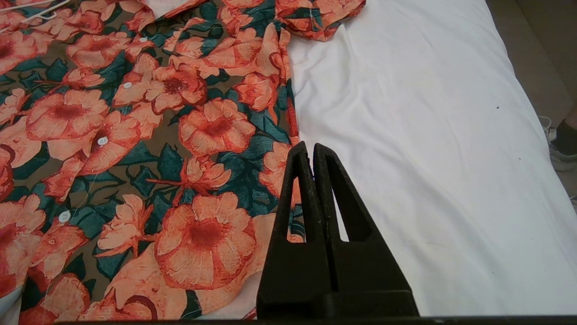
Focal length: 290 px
The range from the camera to pixel column 420, row 198 is 30.9 cm.
The range from the camera to pixel column 548, row 173 is 33.3 cm.
The range from the camera to pixel column 446, row 51 is 43.1 cm.
The range from the camera to pixel column 314, row 46 is 44.4 cm.
The range from the camera to pixel column 127, row 240 is 29.9 cm.
The range from the camera to pixel column 538, row 291 is 26.3 cm.
Looking through the camera, pixel column 15, row 186 is about 33.6 cm away.
